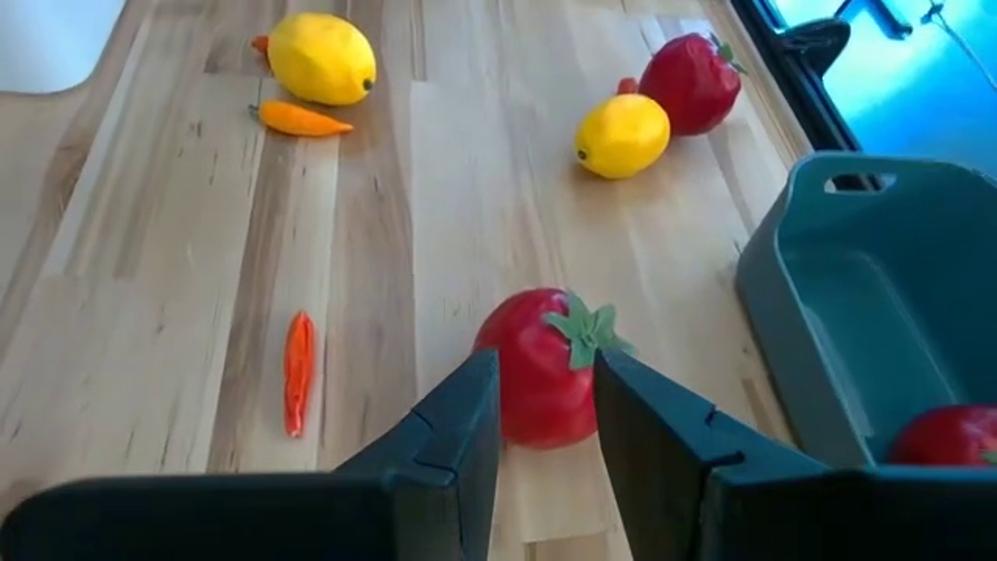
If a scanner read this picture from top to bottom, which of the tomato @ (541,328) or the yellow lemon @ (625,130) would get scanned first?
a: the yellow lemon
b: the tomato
a
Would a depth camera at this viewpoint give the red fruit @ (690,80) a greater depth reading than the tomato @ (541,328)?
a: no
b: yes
b
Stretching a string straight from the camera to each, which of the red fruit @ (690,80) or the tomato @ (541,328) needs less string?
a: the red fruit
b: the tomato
b
